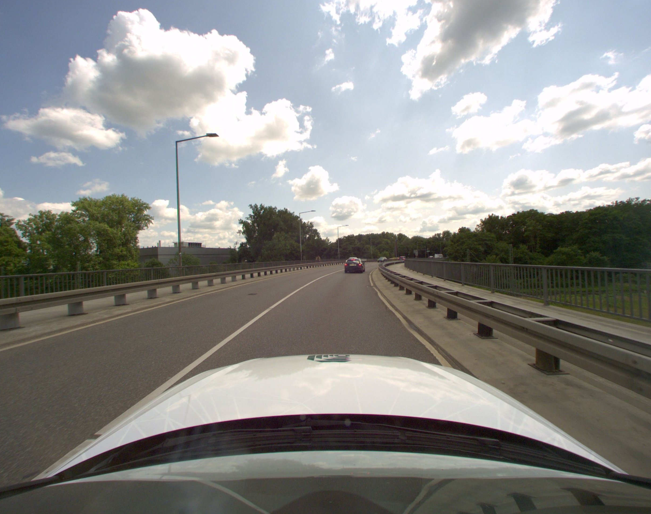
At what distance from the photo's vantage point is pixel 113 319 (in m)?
6.47

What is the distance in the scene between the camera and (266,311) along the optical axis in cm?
735

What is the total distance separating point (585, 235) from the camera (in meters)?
75.0

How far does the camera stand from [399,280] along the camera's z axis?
398 inches

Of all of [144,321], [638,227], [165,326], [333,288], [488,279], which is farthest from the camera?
[638,227]

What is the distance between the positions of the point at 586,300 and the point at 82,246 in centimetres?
10599

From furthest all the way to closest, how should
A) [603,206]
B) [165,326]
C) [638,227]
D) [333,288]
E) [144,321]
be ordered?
[603,206] → [638,227] → [333,288] → [144,321] → [165,326]

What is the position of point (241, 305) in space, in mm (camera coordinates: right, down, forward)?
(-2655, 1529, 8238)

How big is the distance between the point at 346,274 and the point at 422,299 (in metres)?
15.2

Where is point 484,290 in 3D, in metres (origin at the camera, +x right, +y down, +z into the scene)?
(5.98, 1.23, 9.79)

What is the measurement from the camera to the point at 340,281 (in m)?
16.4

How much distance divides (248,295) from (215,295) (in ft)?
5.08

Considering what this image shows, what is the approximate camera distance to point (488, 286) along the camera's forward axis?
363 inches

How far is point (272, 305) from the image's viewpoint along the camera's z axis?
820 cm

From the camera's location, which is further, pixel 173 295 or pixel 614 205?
pixel 614 205

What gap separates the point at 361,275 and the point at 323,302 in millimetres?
13491

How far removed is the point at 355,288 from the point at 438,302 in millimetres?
7170

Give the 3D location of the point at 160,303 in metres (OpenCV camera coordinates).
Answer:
(-5.39, 1.51, 8.48)

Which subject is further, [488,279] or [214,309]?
[488,279]

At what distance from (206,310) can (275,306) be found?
6.37 ft

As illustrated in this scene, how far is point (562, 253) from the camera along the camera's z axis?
66253 millimetres

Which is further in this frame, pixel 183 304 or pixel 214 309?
pixel 183 304

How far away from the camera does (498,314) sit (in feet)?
14.2
